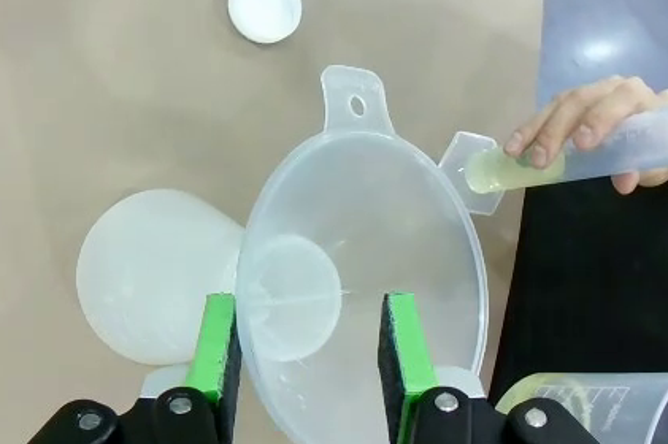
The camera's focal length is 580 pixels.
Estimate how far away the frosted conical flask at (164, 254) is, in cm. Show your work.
True span ≈ 10.8 cm
Edges: (109, 347), (198, 198)
Span in pixels = √((198 − 109)² + (347 − 198)²) = 174 px
Depth = focal length × true span ÷ span in pixels = 580 × 10.8 ÷ 174 = 36.0 cm
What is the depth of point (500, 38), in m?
0.53
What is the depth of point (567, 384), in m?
0.27
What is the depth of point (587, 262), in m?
0.45
